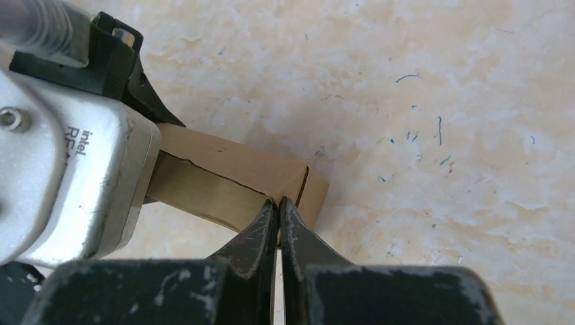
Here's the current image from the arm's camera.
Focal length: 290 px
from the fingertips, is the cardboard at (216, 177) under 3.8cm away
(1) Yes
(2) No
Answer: 2
